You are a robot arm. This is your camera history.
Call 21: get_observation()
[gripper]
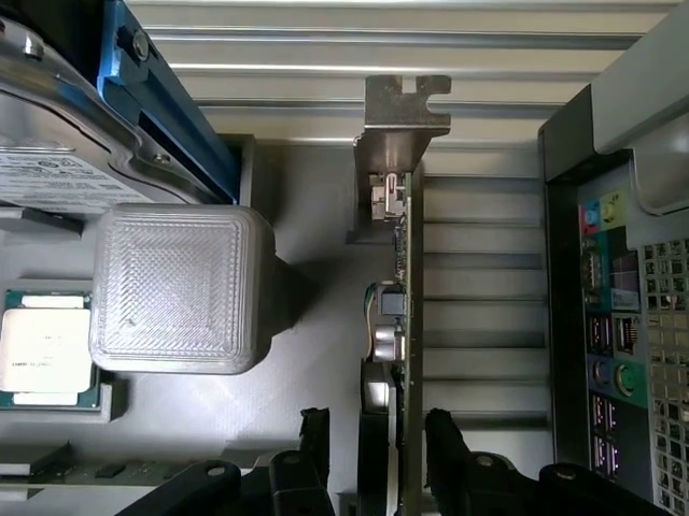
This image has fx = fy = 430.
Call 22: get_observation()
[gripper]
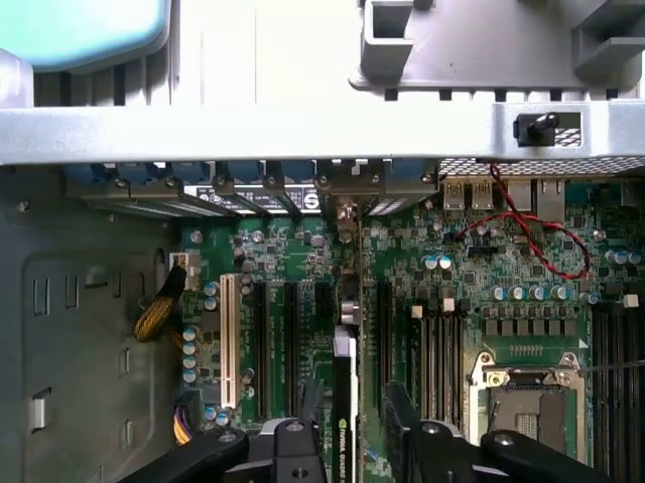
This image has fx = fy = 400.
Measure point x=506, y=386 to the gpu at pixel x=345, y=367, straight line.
approx 13.6 cm
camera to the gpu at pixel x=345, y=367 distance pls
Its depth is about 19.2 cm.
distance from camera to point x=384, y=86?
It's about 28.5 cm away.
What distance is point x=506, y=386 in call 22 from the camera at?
Maybe 26.2 cm.
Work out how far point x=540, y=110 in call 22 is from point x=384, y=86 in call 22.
About 18.6 cm apart.
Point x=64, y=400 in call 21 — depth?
Point x=64, y=400 in call 21 sits about 19.1 cm away.
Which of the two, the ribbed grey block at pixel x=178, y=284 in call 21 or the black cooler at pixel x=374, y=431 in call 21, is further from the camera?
That would be the black cooler.
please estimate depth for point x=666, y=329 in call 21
Somewhere near 14.7 cm.
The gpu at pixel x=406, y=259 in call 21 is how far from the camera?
The depth is 13.3 cm.
